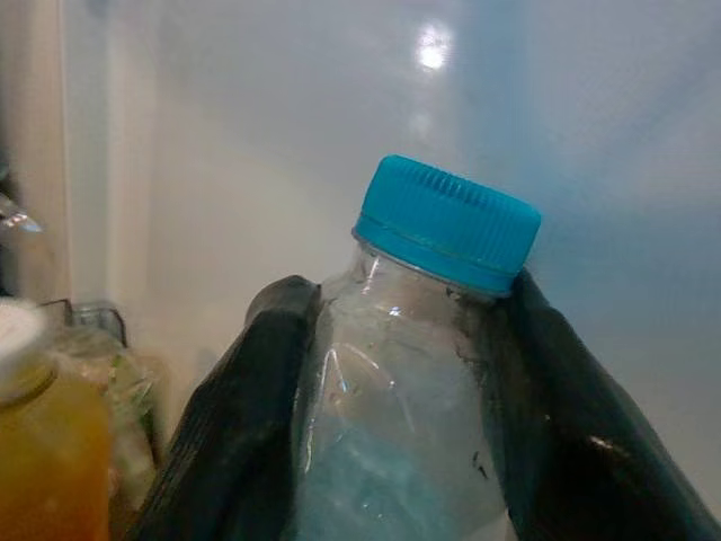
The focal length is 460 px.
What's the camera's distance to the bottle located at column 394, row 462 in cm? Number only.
7.5
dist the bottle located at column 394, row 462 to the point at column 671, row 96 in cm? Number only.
8.3
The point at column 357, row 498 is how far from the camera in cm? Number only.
7.4
